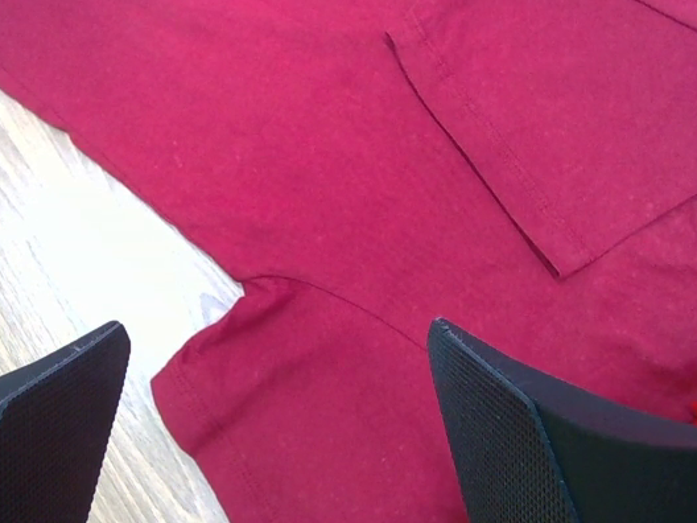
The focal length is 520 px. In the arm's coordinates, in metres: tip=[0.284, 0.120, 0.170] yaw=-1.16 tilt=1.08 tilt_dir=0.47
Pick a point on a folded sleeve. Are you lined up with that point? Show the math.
Folded sleeve: pixel (569, 90)
Going straight down, the gripper lands at: (312, 352)
Error right in the picture ~ 0.157 m
Error up in the picture ~ 0.153 m
Picture right, in the arm's axes = (cos(yaw), sin(yaw)) = (cos(-1.16), sin(-1.16)) = (0.399, -0.917)
Picture up, in the arm's axes = (-sin(yaw), cos(yaw)) = (0.917, 0.399)
Move = error right * picture right + error up * picture up = 0.157 * (0.399, -0.917) + 0.153 * (0.917, 0.399) = (0.203, -0.083) m
Goal = tip + move = (0.284, 0.120) + (0.203, -0.083) = (0.487, 0.037) m
Distance to move = sqrt(0.203**2 + (-0.083)**2) = 0.219 m
Lined up (within 0.02 m)? 0.219 >= 0.02, so no
